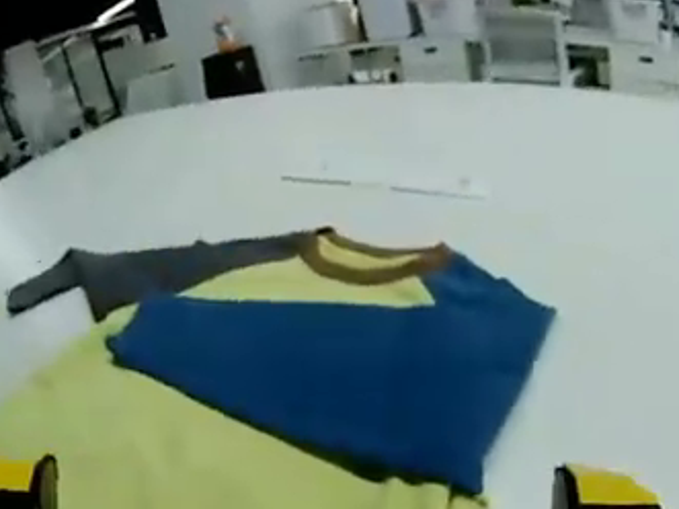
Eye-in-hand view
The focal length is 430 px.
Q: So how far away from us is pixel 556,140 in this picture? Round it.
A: Approx. 56cm.
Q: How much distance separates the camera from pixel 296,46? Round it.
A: Approx. 289cm.
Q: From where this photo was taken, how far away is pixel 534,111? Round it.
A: Approx. 69cm.
